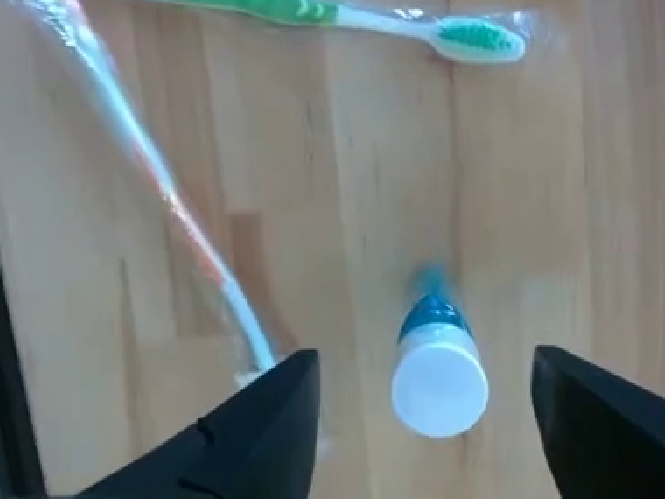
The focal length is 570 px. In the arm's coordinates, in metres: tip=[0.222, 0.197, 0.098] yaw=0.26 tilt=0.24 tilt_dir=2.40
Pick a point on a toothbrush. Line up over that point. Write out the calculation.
Toothbrush: at (475, 41)
Where the gripper would land: (442, 345)
Gap right in the picture ~ 0.007 m
Gap up in the picture ~ 0.088 m
Picture right, in the arm's axes = (cos(yaw), sin(yaw)) = (cos(0.26), sin(0.26)) = (0.966, 0.257)
Picture up, in the arm's axes = (-sin(yaw), cos(yaw)) = (-0.257, 0.966)
Move = gap right * picture right + gap up * picture up = 0.007 * (0.966, 0.257) + 0.088 * (-0.257, 0.966) = (-0.016, 0.087) m
Goal = tip + move = (0.222, 0.197) + (-0.016, 0.087) = (0.206, 0.284) m
Distance to move = sqrt((-0.016)**2 + 0.087**2) = 0.088 m
Lined up before moving (within 0.02 m)? 0.088 >= 0.02, so no
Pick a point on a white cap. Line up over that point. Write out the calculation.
White cap: at (440, 384)
Where the gripper would land: (442, 345)
Gap right in the picture ~ 0.000 m
Gap up in the picture ~ -0.009 m
Picture right, in the arm's axes = (cos(yaw), sin(yaw)) = (cos(0.26), sin(0.26)) = (0.966, 0.257)
Picture up, in the arm's axes = (-sin(yaw), cos(yaw)) = (-0.257, 0.966)
Move = gap right * picture right + gap up * picture up = 0.000 * (0.966, 0.257) + (-0.009) * (-0.257, 0.966) = (0.002, -0.009) m
Goal = tip + move = (0.222, 0.197) + (0.002, -0.009) = (0.224, 0.188) m
Distance to move = sqrt(0.002**2 + (-0.009)**2) = 0.009 m
Lined up before moving (within 0.02 m)? 0.009 < 0.02, so yes
